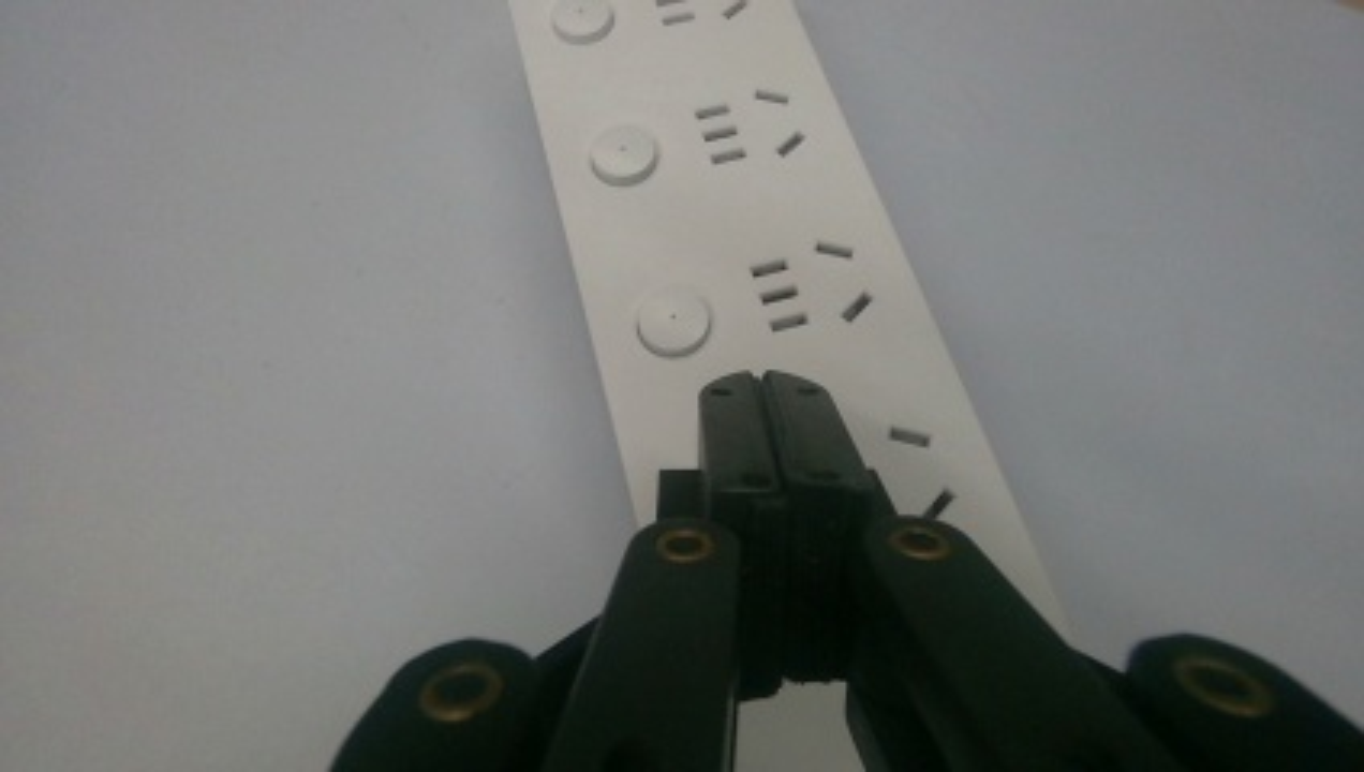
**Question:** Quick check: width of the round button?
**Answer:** 0.014 meters

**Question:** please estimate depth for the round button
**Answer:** 0.138 meters

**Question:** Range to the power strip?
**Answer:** 0.149 meters

